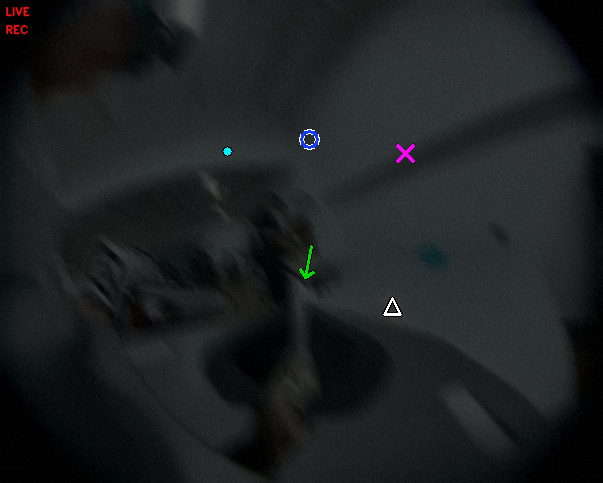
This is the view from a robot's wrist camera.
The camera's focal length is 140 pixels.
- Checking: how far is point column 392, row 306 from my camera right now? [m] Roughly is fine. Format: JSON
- {"result_m": 0.3}
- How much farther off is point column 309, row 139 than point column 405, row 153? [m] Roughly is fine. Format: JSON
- {"result_m": 0.9}
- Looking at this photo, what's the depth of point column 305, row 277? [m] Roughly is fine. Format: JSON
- {"result_m": 1.4}
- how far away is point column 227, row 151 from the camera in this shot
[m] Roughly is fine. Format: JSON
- {"result_m": 1.4}
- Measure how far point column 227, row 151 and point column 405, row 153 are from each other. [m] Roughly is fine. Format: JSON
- {"result_m": 1.8}
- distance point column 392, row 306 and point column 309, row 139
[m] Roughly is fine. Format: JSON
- {"result_m": 2.0}
